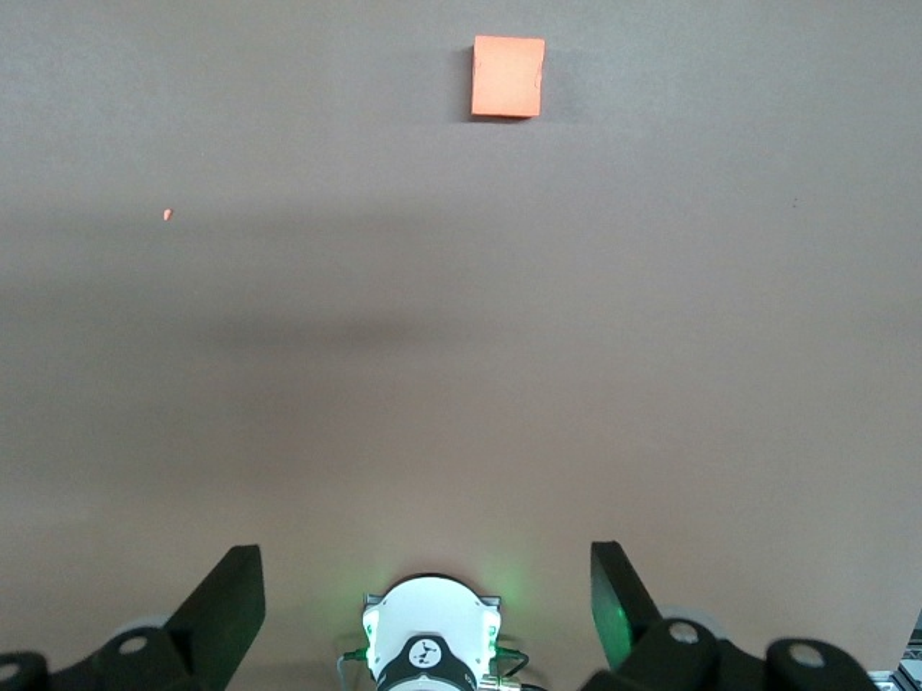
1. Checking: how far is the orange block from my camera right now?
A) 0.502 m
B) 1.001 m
A
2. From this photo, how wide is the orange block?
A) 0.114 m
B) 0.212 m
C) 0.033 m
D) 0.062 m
D
